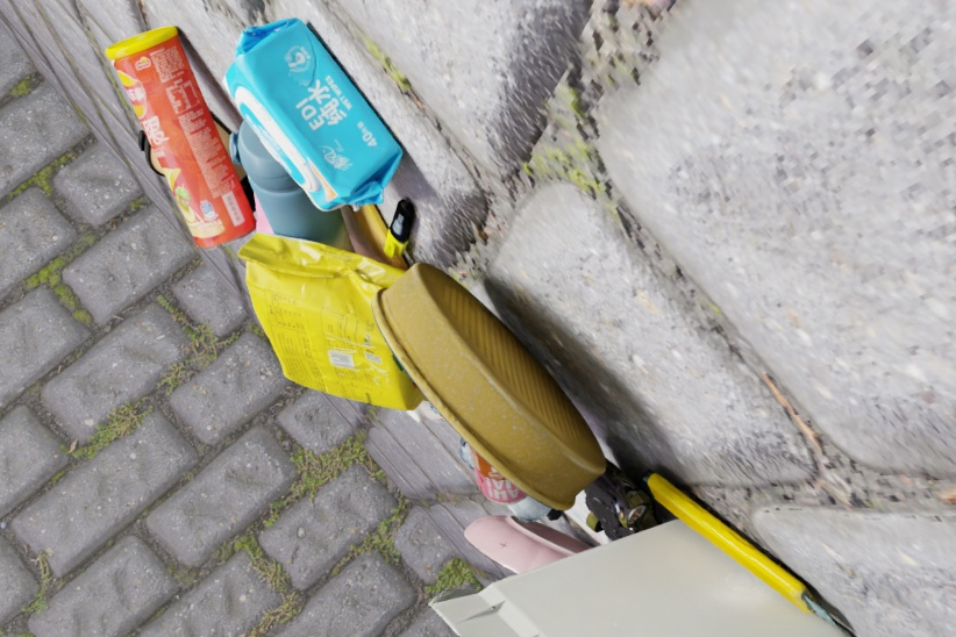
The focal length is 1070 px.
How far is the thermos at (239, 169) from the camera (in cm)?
118.4
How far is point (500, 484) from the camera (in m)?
1.08
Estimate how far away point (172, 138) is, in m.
1.04
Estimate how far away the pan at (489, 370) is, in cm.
80.6
